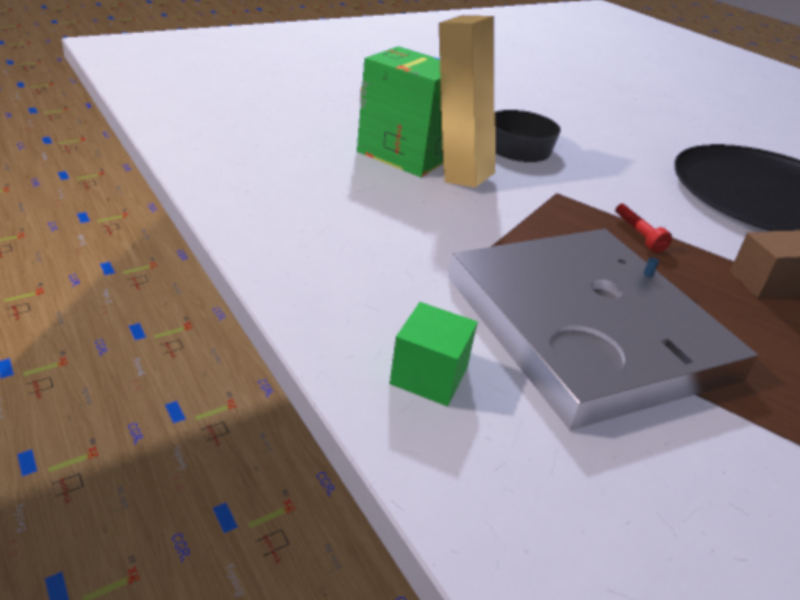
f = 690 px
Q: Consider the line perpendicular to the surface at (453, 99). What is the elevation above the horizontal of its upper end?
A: 0°
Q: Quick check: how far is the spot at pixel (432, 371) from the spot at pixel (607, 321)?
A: 14 centimeters
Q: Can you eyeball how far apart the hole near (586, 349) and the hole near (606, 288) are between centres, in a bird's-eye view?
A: 8 centimeters
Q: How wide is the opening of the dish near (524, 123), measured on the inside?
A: 8 centimeters
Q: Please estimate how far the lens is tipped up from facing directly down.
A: 53°
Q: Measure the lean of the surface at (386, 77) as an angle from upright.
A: 0°
